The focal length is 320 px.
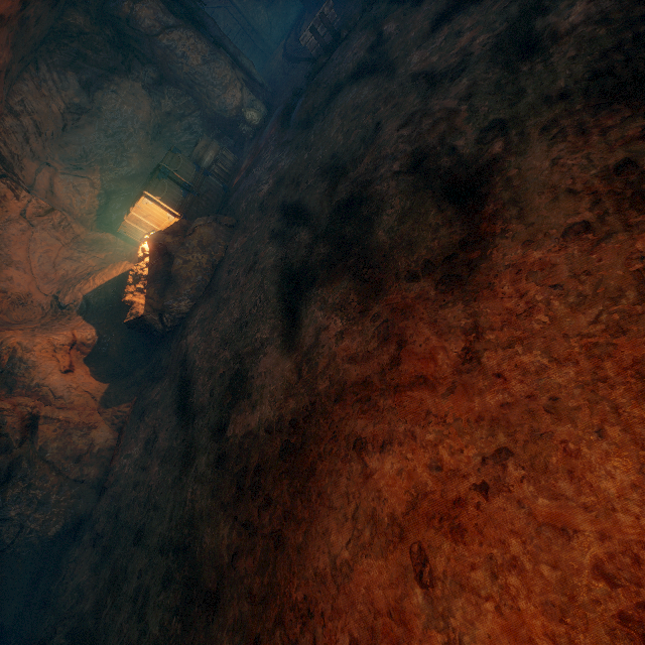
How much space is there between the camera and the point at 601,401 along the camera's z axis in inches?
65.7

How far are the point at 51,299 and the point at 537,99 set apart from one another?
10.7 meters

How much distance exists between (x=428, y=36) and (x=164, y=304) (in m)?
6.81

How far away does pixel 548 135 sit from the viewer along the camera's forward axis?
266 cm

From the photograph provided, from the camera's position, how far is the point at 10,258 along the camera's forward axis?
26.5 feet

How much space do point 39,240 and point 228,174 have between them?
214 inches

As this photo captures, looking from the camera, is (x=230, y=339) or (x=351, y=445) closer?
(x=351, y=445)

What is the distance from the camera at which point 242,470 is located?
3402 millimetres

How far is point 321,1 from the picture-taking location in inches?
491

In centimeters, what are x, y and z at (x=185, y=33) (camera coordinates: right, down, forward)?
(-394, -833, 930)

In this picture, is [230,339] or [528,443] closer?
[528,443]

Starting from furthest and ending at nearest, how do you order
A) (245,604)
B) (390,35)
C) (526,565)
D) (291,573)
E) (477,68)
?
(390,35)
(477,68)
(245,604)
(291,573)
(526,565)

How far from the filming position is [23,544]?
6059 millimetres

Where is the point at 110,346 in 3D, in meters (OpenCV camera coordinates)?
(-5.39, 0.60, 8.19)

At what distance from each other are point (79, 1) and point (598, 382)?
503 inches

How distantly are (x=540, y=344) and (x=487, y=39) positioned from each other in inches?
160

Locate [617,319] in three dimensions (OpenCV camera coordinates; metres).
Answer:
(1.61, -0.01, 1.76)

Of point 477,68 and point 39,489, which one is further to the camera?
point 39,489

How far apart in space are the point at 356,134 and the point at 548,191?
12.1ft

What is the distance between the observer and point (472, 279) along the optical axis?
257 centimetres

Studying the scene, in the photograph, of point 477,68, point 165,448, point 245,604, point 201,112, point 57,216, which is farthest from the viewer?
point 201,112

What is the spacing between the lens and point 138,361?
789cm

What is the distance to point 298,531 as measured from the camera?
2.59 meters
